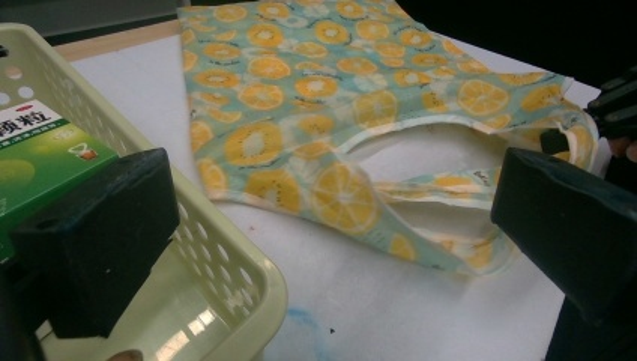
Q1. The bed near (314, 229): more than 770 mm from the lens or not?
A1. I don't see a bed.

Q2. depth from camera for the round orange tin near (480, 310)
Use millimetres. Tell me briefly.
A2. The camera can't see the round orange tin from here.

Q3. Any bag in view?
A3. yes

